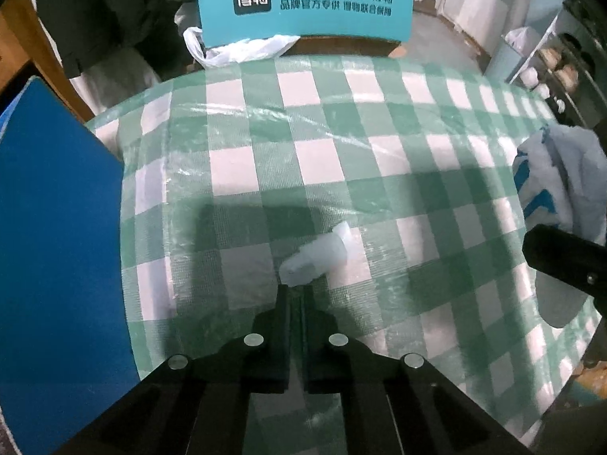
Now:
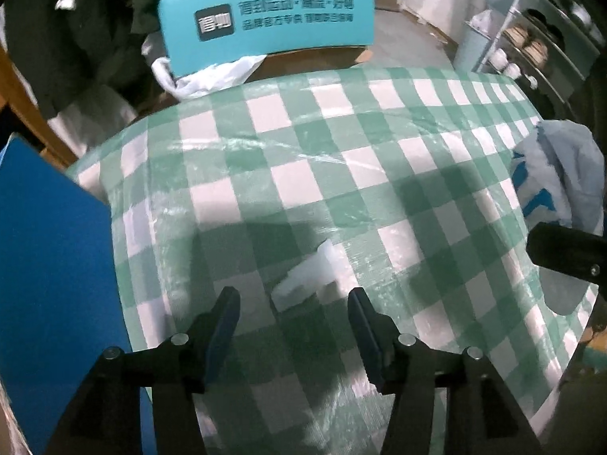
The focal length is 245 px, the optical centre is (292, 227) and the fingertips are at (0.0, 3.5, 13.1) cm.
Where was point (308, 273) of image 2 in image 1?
[320, 253]
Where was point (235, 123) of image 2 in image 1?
[264, 94]
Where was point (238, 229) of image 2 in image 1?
[253, 198]
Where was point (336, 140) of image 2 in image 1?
[364, 125]
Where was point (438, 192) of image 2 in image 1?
[459, 193]
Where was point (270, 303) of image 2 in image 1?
[277, 279]
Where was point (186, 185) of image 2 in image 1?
[205, 148]
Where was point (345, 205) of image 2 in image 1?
[367, 190]
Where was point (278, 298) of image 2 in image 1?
[286, 274]
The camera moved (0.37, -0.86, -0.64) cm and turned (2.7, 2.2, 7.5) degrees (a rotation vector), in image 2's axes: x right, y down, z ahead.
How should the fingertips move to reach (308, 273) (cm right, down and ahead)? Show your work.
Match in image 1: (320, 253)
Lens distortion: too large to triangulate
Estimated depth ≈ 15.5 cm
Right of the camera = (x − centre x) × depth ÷ focal length = (308 − 292) × 15.5 ÷ 245 = 1.0 cm
Down from the camera = (y − centre y) × depth ÷ focal length = (273 − 227) × 15.5 ÷ 245 = 2.9 cm
From the fingertips = (right, down, depth) − fingertips = (1.0, 2.9, 15.5) − (0.0, 3.5, 13.1) = (1.0, -0.6, 2.4) cm
Between the fingers? no
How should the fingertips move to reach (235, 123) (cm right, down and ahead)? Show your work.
Match in image 1: (264, 94)
Lens distortion: too large to triangulate
Estimated depth ≈ 18.1 cm
Right of the camera ≈ -4.5 cm
Down from the camera ≈ -8.4 cm
From the fingertips = (right, down, depth) − fingertips = (-4.5, -8.4, 18.1) − (0.0, 3.5, 13.1) = (-4.5, -11.9, 5.0) cm
Between the fingers? no
